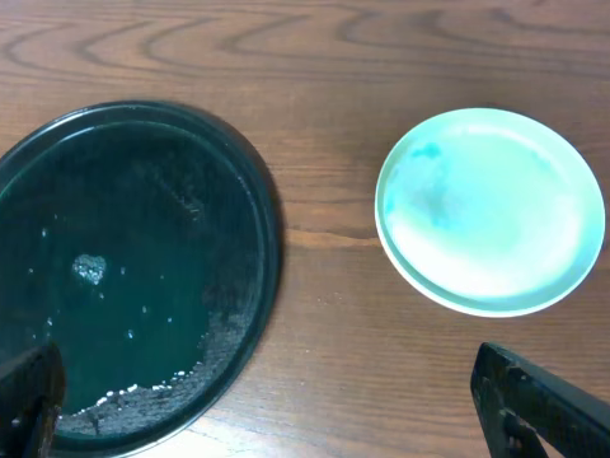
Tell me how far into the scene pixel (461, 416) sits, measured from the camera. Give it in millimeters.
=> About 348 millimeters.
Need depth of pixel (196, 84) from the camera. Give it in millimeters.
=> About 465 millimeters.
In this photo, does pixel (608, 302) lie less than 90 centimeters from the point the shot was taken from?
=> Yes.
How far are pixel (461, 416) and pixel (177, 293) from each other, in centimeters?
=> About 26.8 centimeters.
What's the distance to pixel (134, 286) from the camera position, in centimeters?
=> About 39.2 centimeters.
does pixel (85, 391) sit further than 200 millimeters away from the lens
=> Yes.
